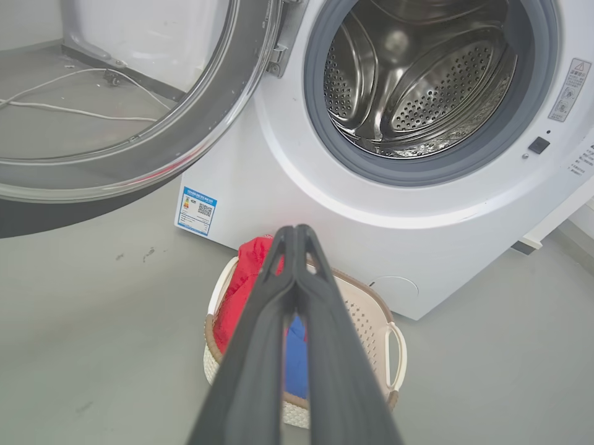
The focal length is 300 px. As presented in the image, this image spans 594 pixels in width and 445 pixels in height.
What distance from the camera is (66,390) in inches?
16.96

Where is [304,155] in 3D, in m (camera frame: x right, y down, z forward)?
(0.012, -0.116, 0.520)

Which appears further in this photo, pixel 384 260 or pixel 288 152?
pixel 384 260

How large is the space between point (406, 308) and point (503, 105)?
1.533 ft

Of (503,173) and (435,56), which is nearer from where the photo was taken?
(503,173)

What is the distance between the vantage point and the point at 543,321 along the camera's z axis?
94.1 centimetres

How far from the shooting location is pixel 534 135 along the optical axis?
428 mm

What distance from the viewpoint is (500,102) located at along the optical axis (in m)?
0.43

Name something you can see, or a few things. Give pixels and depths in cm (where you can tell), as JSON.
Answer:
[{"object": "white cable", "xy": [36, 105]}, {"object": "door", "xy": [101, 154], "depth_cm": 29.4}]

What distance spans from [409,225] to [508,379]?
52.9cm

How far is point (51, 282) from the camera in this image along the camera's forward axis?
528mm

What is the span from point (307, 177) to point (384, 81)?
16.09 inches

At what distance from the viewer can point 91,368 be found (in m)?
0.46

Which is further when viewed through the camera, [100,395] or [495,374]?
[495,374]

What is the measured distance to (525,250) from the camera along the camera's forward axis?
1.23m

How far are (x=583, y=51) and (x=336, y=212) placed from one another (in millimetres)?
416

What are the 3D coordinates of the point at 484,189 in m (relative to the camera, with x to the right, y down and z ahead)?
(0.317, -0.056, 0.496)

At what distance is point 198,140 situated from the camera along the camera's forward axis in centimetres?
30.8
